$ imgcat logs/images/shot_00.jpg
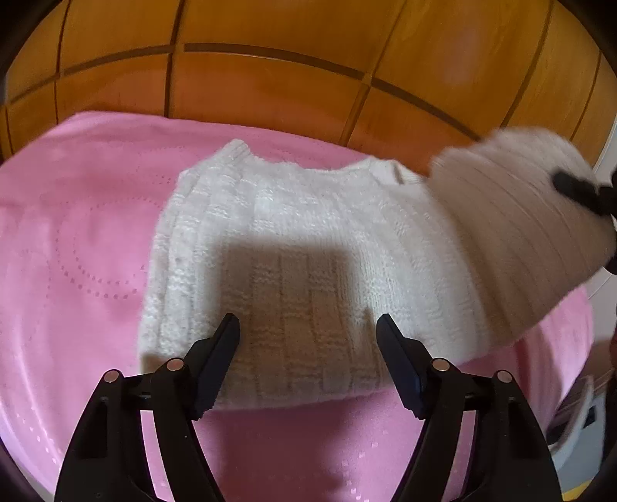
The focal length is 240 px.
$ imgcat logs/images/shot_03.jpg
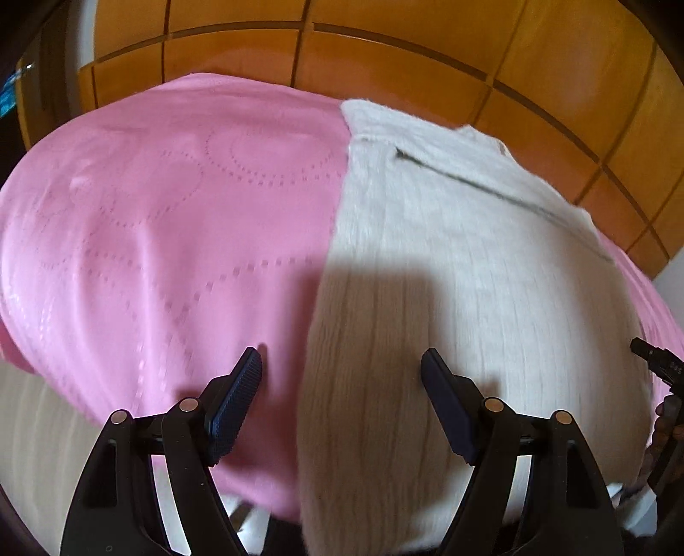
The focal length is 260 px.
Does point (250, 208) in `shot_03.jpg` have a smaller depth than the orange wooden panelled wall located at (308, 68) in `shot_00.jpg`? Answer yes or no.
Yes.
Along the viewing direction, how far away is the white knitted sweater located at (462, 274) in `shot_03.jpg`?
Around 18 centimeters.
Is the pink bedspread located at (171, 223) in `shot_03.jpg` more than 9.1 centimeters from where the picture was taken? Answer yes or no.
Yes.
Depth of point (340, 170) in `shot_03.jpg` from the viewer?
Around 22 centimeters.
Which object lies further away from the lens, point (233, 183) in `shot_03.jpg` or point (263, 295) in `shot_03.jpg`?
Point (233, 183) in `shot_03.jpg`.
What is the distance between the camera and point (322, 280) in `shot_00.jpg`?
Around 15 centimeters.
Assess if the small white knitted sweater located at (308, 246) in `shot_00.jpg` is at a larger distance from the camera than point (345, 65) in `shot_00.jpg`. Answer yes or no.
No.
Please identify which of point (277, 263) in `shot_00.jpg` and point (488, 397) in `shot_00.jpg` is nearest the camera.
Point (488, 397) in `shot_00.jpg`.
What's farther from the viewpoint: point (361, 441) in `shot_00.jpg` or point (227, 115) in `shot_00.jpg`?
Point (227, 115) in `shot_00.jpg`.
